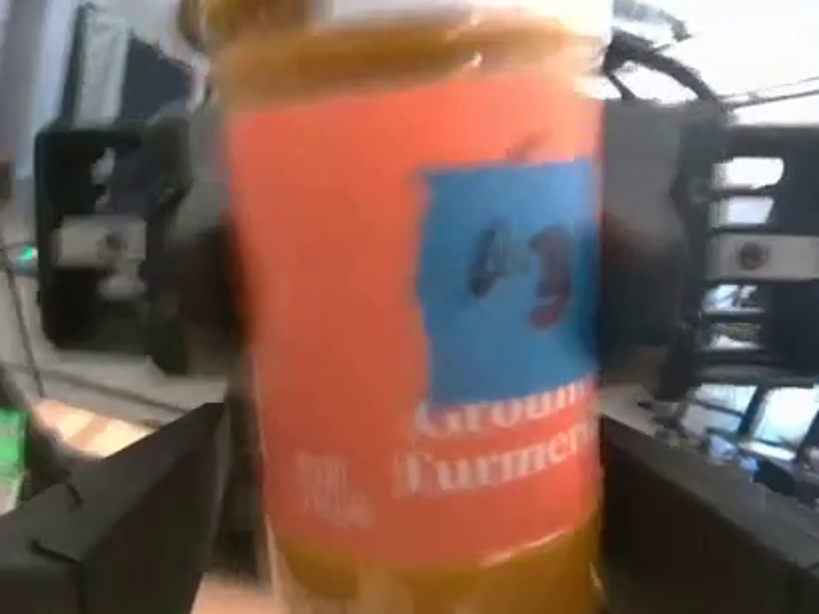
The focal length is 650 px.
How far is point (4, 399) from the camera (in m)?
0.48
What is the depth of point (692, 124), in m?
0.12
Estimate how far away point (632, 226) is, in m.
0.07
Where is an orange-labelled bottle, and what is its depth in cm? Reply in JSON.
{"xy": [405, 64], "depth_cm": 5.8}
